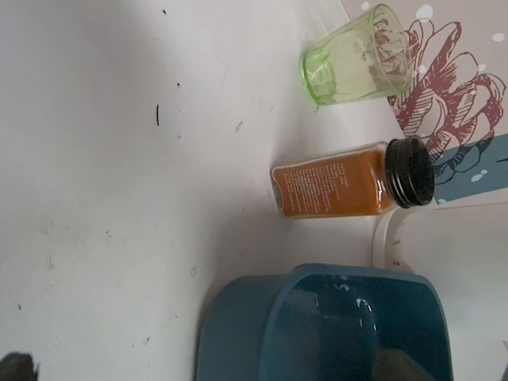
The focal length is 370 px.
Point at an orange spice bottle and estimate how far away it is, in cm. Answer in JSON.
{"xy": [372, 179], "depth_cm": 24.5}
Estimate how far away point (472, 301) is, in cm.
32.0
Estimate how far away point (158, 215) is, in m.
0.231
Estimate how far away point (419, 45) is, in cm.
47.9
